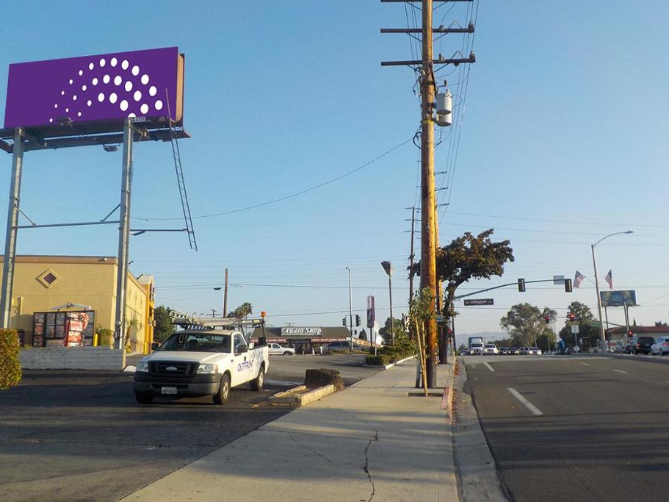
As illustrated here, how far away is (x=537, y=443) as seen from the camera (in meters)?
9.48

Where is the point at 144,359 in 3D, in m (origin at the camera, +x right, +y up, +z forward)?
(-4.05, -2.32, 13.89)

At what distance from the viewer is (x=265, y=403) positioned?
13.7 meters

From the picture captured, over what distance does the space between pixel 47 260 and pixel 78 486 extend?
3538 centimetres

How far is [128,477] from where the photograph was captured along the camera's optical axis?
719 cm

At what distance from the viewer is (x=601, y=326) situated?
6171cm

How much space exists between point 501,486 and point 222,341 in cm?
893

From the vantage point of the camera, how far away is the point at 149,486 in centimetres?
679

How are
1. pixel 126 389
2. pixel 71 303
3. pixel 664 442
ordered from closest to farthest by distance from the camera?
pixel 664 442, pixel 126 389, pixel 71 303

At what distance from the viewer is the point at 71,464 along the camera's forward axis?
7826mm

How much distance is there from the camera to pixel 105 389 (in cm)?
1729

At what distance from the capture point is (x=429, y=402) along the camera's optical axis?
14.8 metres

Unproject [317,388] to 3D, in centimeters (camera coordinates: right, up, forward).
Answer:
(-42, -345, 1627)

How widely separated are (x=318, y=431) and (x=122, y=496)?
450cm

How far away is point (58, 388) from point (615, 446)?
14267 millimetres

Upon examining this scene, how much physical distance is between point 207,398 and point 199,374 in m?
1.86

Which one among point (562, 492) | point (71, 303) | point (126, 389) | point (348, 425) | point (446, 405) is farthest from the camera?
point (71, 303)

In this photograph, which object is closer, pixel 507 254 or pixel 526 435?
pixel 526 435

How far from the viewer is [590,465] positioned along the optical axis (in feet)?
25.8

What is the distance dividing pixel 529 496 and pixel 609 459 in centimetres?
200

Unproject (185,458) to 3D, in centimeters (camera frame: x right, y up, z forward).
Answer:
(-189, -263, 827)

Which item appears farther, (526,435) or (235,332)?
(235,332)

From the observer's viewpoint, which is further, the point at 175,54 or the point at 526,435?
the point at 175,54
